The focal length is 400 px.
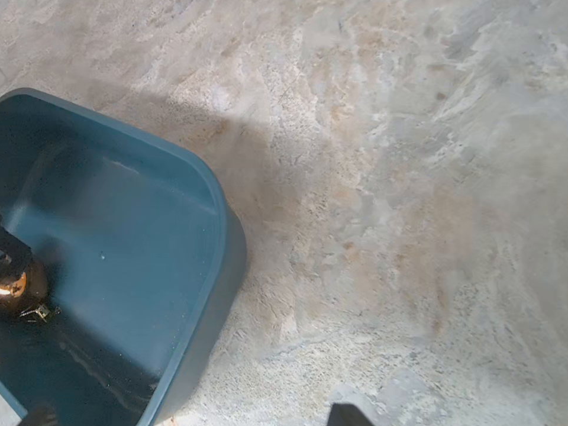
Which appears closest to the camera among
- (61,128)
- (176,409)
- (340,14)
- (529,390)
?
(529,390)

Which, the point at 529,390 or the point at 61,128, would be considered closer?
the point at 529,390

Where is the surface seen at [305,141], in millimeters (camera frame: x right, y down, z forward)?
(11, -44, 269)

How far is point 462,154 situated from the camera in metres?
0.24

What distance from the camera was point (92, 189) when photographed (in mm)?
305

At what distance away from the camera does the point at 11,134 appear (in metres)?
0.29

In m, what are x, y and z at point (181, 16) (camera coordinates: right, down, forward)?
(-0.088, -0.157, 0.323)

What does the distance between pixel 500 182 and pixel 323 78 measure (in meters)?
0.12

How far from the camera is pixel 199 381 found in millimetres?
249

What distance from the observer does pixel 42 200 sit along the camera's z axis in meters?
0.32

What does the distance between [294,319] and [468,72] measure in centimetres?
16.5

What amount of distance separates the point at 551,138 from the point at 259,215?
0.15 m

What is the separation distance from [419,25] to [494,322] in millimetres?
164

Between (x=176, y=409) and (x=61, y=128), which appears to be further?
(x=61, y=128)

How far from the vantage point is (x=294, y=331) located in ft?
0.80

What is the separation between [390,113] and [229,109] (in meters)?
0.11

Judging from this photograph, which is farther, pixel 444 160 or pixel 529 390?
pixel 444 160

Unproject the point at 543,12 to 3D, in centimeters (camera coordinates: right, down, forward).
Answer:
(13.5, -10.2, 25.0)

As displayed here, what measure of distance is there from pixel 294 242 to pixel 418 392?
94 millimetres

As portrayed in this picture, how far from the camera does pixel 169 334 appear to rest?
10.23 inches

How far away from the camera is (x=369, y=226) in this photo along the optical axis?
0.809ft

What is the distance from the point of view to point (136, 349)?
263mm

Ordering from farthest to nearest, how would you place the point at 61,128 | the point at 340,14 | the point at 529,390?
the point at 61,128 > the point at 340,14 > the point at 529,390
